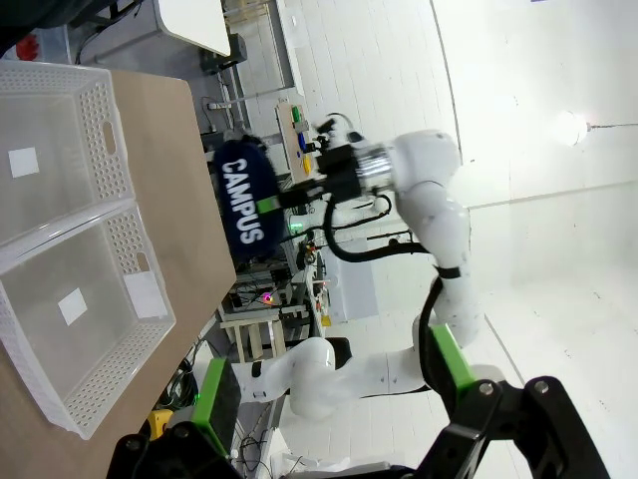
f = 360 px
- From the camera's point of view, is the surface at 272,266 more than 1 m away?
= Yes
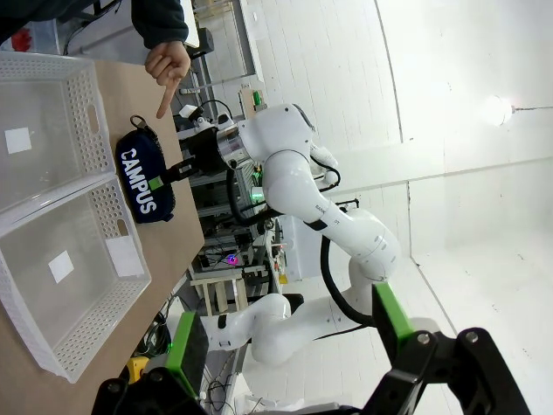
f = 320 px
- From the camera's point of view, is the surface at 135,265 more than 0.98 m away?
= No
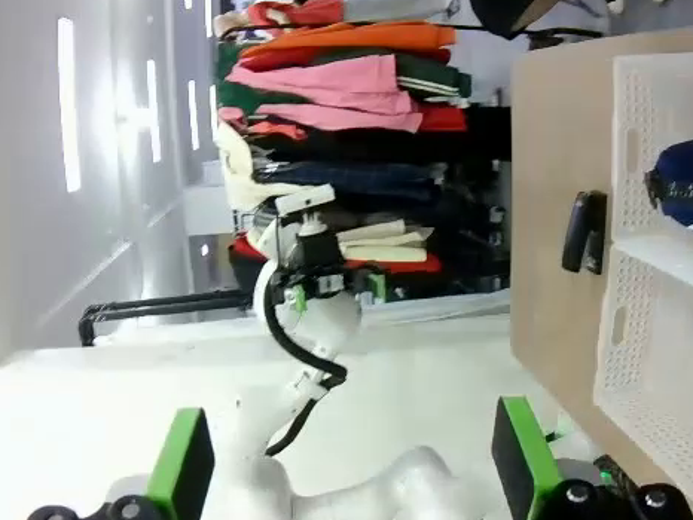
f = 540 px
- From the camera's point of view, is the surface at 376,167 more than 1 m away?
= Yes
